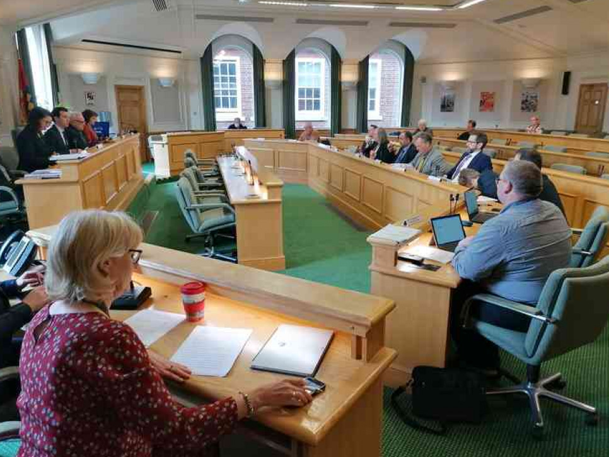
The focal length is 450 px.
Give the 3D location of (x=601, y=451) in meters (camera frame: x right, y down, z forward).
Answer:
(1.42, 1.06, 2.17)

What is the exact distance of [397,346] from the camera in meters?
2.75

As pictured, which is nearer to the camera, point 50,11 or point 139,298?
point 139,298

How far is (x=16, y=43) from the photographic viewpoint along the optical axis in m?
8.11

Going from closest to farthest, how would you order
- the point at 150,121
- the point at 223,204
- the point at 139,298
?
the point at 139,298 < the point at 223,204 < the point at 150,121

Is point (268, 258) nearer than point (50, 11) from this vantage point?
Yes

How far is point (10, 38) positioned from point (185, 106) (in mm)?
6072

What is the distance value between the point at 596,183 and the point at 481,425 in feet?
10.4

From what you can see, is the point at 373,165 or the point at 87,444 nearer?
the point at 87,444

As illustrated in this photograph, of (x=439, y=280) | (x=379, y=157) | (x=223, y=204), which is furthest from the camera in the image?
(x=379, y=157)

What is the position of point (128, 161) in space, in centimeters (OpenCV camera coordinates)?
(-312, -118, 801)

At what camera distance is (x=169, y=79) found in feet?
42.8

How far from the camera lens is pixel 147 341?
1660 mm

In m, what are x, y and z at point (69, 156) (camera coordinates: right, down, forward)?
(-2.49, -0.76, 4.79)

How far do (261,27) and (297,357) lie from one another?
1260 cm

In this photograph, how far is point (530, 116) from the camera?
46.7ft

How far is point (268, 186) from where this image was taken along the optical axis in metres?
4.54

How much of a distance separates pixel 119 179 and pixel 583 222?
6.24 meters

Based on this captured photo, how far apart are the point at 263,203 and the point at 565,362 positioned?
9.32 feet

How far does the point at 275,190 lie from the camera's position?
4.58 meters

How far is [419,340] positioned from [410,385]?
26 cm

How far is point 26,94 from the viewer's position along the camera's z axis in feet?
26.2

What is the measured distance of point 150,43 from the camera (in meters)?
12.4
